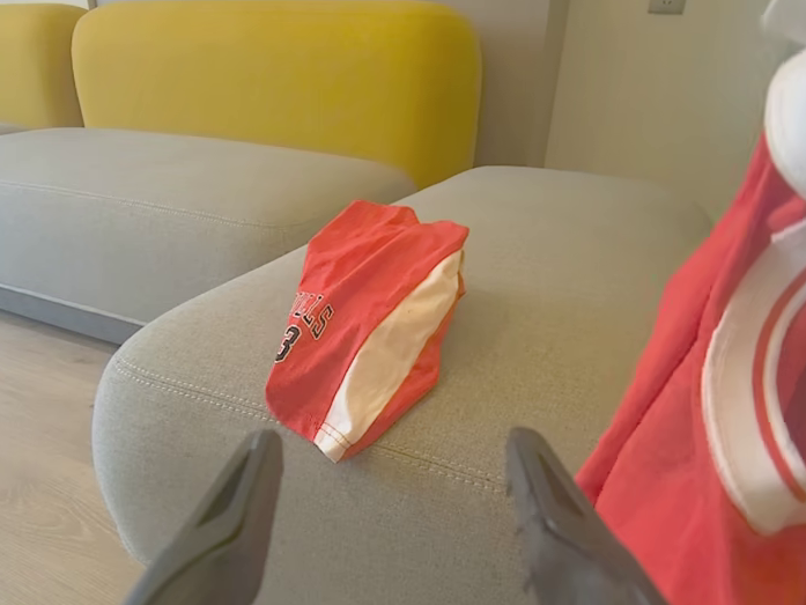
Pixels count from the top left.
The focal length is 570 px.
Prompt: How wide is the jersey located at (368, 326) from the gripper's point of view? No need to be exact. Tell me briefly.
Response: About 119 millimeters, judging by the image.

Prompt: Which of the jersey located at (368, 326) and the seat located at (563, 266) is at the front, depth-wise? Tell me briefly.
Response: I'd say the jersey.

